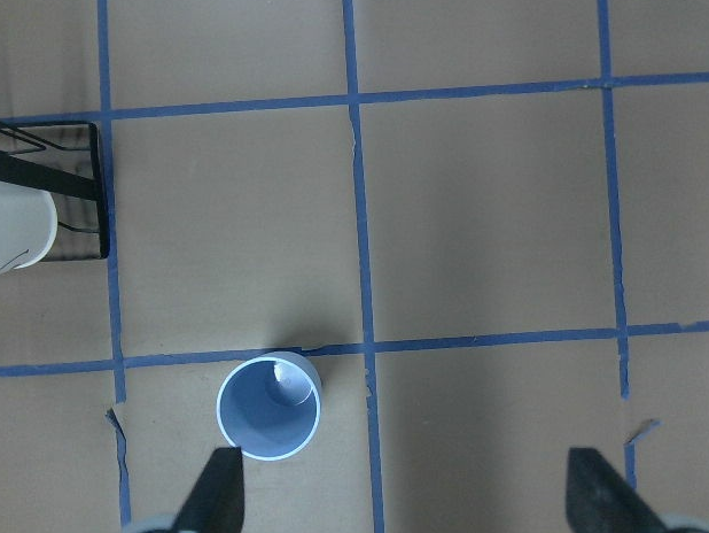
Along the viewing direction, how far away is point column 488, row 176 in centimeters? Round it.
51

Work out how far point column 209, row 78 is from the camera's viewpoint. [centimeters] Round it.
52

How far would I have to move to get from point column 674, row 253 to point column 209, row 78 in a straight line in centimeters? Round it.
48

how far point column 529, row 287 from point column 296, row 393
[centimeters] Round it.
24

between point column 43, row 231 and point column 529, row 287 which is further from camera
point column 529, row 287

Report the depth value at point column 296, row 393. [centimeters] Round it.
51

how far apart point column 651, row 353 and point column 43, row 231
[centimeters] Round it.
55

